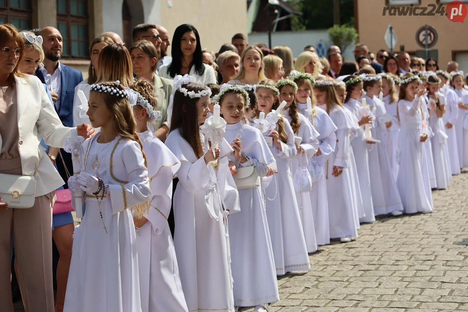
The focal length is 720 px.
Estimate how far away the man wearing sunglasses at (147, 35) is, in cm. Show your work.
Opposite edges: (132, 36), (160, 36)
Physical size ≈ 31.8 cm
Apparent size = 160 - 132 = 28 px
Depth = focal length * physical size / apparent size = 720 * 31.8 / 28 = 817.7 cm
